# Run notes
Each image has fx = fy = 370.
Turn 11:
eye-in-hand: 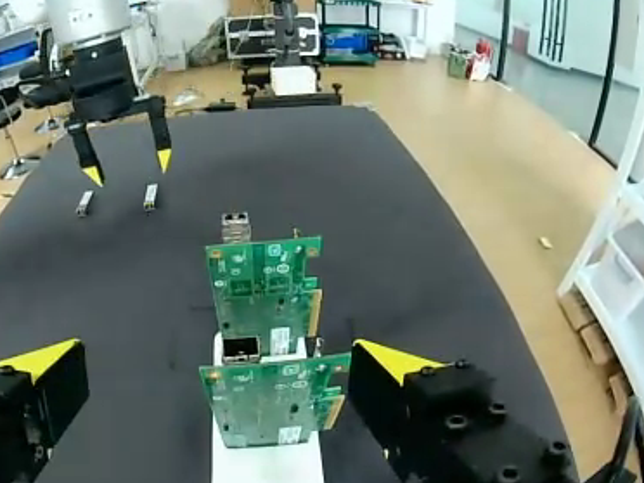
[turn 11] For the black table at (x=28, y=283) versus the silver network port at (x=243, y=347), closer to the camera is the silver network port.
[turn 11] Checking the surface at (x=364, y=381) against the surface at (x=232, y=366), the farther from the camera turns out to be the surface at (x=232, y=366).
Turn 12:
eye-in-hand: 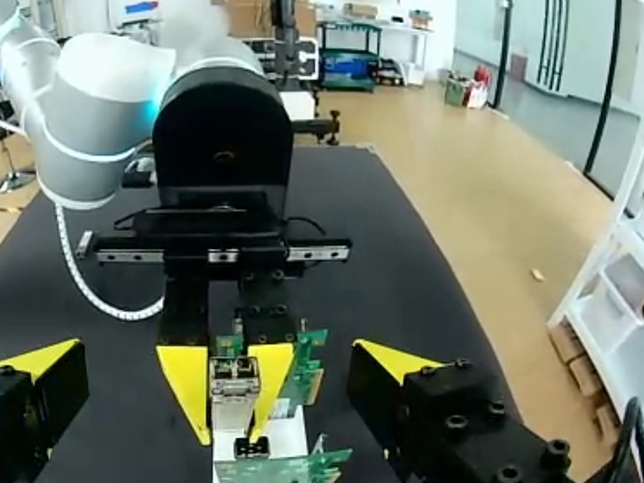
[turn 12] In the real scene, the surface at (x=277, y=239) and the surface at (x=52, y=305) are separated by 0.35 metres, point to point.
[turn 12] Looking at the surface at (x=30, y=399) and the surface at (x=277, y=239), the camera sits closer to the surface at (x=30, y=399).
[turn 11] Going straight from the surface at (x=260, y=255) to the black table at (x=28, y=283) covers 0.33 metres.
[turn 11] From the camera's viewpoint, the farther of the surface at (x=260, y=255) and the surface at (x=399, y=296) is the surface at (x=399, y=296).
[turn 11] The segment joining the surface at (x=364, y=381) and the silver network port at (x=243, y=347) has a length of 0.06 metres.
